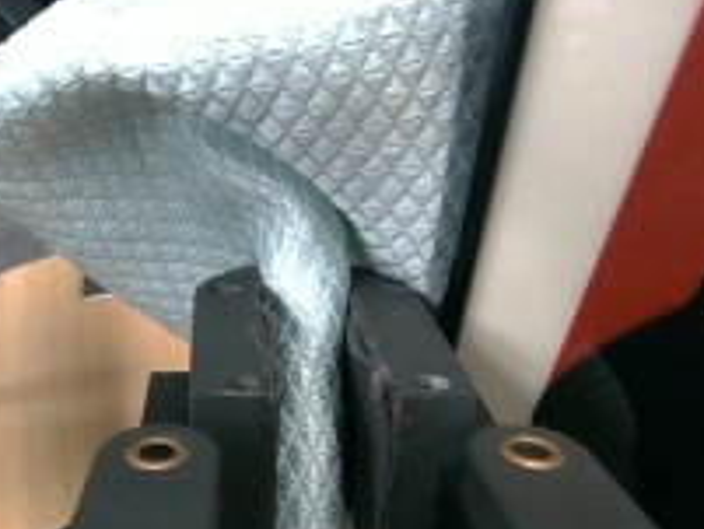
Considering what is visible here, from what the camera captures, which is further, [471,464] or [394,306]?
[394,306]

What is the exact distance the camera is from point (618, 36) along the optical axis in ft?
0.28

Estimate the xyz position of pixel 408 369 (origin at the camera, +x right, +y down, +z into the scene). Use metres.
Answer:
(0.005, 0.010, 0.077)

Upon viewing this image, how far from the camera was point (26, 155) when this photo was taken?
0.09 meters

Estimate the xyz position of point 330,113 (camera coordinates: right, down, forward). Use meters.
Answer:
(-0.002, -0.016, 0.081)

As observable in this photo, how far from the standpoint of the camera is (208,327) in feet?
0.27

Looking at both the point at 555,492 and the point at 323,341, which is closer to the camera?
the point at 555,492

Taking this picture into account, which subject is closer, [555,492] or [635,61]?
[555,492]

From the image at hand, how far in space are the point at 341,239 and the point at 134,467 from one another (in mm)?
40

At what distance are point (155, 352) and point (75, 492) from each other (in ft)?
0.24

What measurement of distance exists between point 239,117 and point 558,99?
0.04 meters

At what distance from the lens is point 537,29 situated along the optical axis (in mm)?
90

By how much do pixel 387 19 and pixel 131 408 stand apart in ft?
0.93

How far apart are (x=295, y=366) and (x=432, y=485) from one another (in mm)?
21

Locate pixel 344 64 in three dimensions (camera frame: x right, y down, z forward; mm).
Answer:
(-1, -20, 78)

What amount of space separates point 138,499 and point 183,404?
0.071 feet

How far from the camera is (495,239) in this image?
9.7 cm

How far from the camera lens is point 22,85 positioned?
81mm

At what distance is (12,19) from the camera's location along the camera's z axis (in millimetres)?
132

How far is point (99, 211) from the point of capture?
0.316 ft

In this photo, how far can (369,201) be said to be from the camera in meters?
0.09
